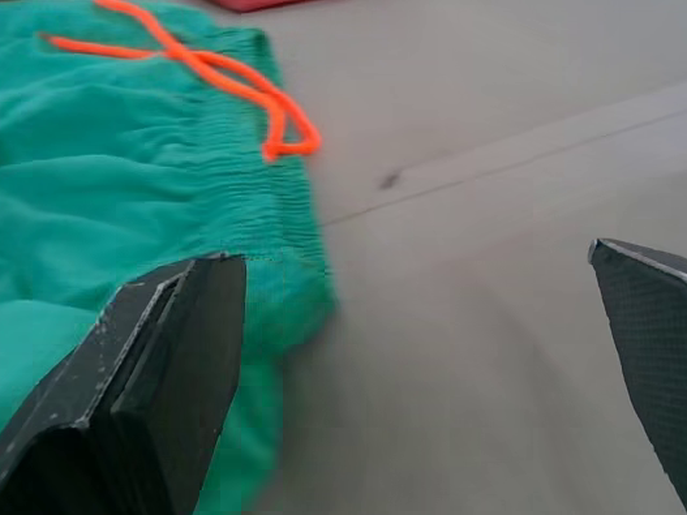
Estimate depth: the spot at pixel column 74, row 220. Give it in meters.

around 0.16 meters

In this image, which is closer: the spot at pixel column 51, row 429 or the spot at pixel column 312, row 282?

the spot at pixel column 51, row 429

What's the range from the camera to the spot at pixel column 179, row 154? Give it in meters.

around 0.18 meters

